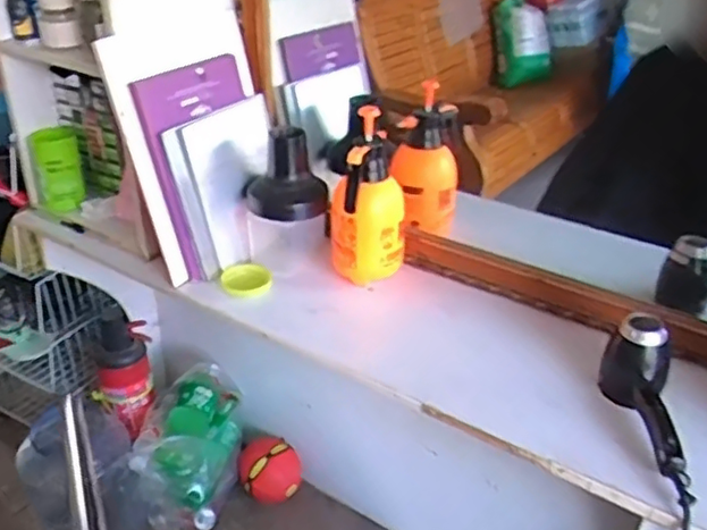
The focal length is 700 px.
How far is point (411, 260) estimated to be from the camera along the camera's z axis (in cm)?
129.8

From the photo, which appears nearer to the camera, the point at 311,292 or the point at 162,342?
the point at 311,292

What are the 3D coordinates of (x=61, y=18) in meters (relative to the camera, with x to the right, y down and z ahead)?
(-0.533, -0.450, 1.268)

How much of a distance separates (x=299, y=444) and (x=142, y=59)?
3.301ft

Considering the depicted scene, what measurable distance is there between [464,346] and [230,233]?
1.622ft

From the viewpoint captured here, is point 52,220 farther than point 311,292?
Yes

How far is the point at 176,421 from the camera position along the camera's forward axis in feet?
5.338

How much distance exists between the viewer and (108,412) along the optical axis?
5.682 feet

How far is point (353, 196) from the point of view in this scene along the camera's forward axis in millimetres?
1154

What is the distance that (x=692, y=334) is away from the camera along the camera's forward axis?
107.0cm

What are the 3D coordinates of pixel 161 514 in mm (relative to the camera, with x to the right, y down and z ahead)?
(-455, 592, 1642)

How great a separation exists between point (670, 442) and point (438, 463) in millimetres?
689

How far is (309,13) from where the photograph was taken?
1.639m

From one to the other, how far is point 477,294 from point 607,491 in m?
0.413

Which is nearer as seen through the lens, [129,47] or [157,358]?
[129,47]

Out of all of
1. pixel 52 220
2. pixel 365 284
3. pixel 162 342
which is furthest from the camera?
pixel 162 342

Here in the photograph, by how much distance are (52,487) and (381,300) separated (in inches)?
32.55

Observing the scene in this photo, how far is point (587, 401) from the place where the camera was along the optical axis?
1004 mm

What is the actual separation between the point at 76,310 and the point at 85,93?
23.28 inches

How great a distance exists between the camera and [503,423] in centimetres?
100.8

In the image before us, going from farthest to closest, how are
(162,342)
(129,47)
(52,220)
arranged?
(162,342) → (52,220) → (129,47)

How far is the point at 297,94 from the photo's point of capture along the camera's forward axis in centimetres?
144.5

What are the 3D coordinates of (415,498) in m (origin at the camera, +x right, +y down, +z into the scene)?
(0.140, 0.525, 1.579)
